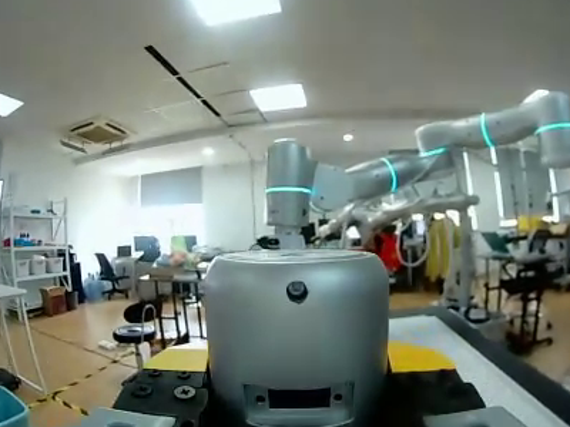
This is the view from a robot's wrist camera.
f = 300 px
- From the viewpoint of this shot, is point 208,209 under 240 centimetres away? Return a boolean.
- False
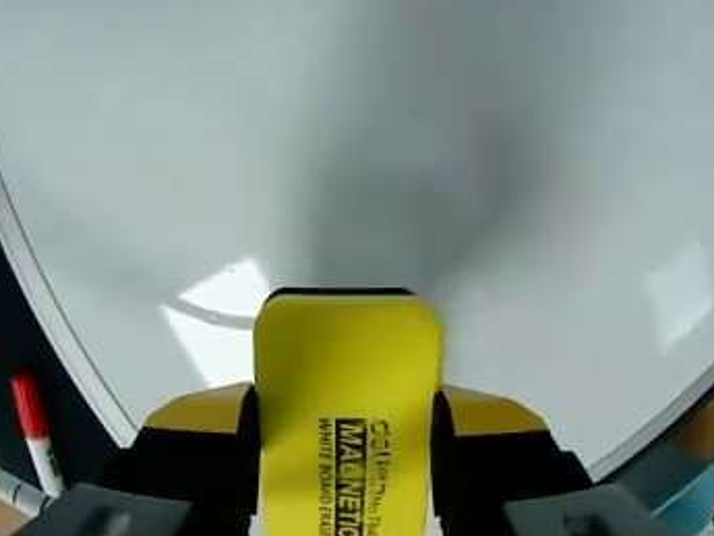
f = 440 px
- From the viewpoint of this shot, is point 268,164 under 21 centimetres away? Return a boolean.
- True
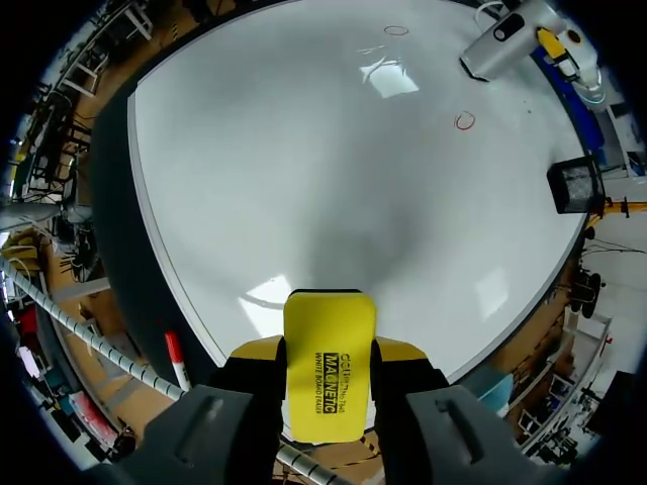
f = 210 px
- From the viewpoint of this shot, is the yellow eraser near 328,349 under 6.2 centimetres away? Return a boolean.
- False
